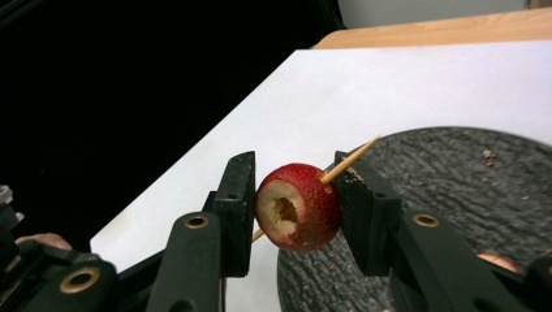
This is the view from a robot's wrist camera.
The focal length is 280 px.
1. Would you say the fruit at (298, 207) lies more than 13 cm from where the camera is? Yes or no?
No.
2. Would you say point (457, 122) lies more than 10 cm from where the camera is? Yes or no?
Yes.
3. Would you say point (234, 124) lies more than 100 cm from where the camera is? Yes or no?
No.
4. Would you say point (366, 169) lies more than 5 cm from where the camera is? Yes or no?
Yes.
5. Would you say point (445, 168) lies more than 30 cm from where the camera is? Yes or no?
No.
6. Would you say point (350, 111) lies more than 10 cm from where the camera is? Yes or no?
Yes.
